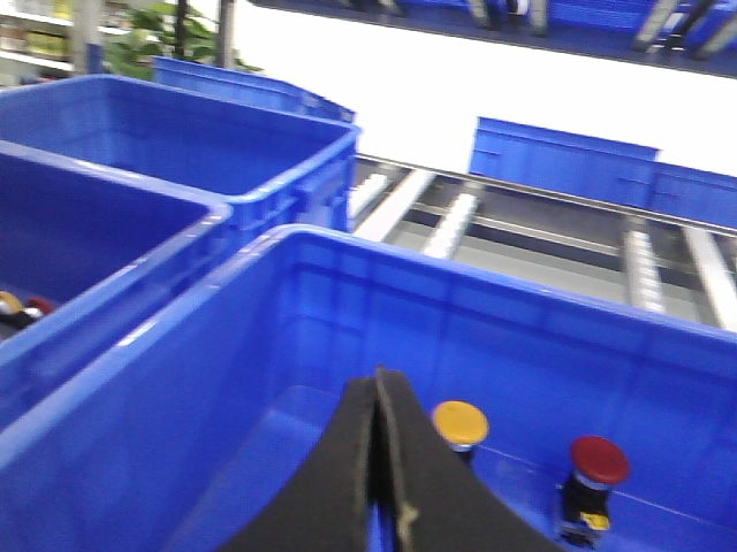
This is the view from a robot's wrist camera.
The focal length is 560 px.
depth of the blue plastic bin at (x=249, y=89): 139.4 cm
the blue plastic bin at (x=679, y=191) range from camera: 122.7 cm
